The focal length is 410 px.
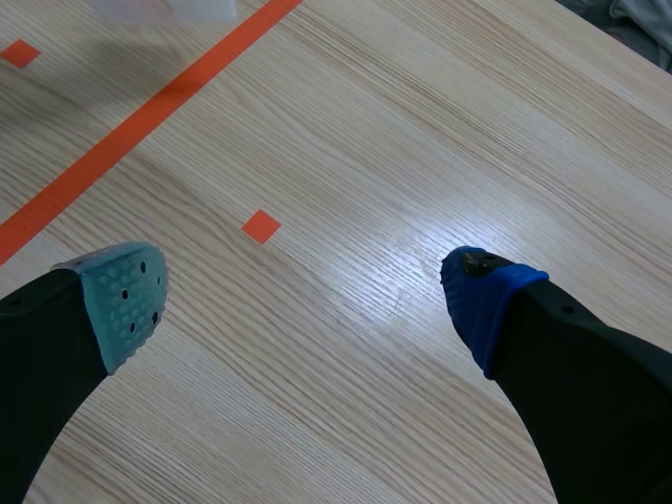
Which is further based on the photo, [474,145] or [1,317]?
[474,145]

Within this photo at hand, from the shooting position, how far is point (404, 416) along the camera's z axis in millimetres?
263

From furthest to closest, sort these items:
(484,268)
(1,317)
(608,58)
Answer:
(608,58) > (484,268) > (1,317)

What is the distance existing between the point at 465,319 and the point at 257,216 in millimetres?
206

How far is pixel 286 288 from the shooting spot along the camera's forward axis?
277mm

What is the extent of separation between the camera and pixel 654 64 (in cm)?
46.5

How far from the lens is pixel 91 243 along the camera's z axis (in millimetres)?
262

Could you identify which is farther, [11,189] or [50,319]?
[11,189]

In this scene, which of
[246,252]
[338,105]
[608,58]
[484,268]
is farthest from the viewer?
[608,58]

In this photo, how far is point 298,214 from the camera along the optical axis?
0.972 feet

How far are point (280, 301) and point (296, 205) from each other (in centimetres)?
7.2

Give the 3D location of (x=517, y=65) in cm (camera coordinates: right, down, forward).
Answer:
(16.7, -17.7, 39.1)

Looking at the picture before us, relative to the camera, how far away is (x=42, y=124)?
0.926ft

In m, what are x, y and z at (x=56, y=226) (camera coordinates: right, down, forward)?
(-0.185, -0.015, 0.262)

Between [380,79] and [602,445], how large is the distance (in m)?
0.34

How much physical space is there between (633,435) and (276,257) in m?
0.24

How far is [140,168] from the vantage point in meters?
0.28

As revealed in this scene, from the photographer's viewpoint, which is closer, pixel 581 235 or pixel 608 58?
pixel 581 235

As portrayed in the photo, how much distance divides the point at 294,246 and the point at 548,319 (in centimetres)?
21.9

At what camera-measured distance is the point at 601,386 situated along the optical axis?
6.9 cm

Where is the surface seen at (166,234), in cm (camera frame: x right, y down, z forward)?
(-11.8, -1.0, 27.3)

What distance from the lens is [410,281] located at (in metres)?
0.29

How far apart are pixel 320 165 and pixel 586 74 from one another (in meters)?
0.30
